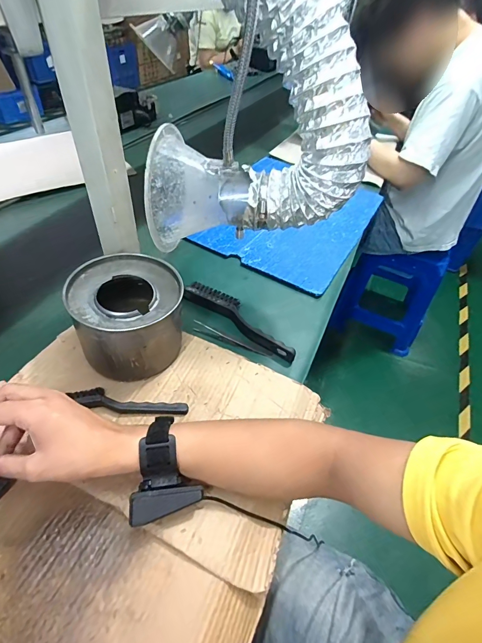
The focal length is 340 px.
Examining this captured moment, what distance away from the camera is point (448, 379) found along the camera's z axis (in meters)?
1.414

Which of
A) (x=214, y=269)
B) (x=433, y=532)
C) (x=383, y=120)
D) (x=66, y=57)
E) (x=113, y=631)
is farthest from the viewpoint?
(x=383, y=120)

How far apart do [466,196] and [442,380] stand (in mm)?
729

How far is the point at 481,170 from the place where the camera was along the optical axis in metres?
1.047

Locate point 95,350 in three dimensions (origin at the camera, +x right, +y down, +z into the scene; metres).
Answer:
(-0.183, 0.037, 0.426)

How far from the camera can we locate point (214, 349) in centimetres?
50.6

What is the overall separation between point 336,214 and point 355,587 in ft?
2.396

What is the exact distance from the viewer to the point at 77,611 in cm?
30.0

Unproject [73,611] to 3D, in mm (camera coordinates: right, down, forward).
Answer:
(-148, 256, 300)

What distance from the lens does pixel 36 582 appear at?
1.019 feet

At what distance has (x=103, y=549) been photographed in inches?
13.13

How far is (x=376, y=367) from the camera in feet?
4.686

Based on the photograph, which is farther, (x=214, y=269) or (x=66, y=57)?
(x=214, y=269)

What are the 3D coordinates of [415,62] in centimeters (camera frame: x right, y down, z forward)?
(57.7, -85.5, 112.1)

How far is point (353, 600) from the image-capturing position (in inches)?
18.64

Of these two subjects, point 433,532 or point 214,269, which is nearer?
point 433,532

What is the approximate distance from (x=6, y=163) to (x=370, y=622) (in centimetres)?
106.1

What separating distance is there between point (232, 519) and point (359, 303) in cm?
122.3

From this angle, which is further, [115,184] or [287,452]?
[115,184]

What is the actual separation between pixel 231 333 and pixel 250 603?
33.1cm

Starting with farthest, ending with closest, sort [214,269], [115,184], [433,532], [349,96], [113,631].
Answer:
[214,269], [115,184], [349,96], [113,631], [433,532]

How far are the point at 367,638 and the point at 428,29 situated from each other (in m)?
1.456

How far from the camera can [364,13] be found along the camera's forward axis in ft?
3.167
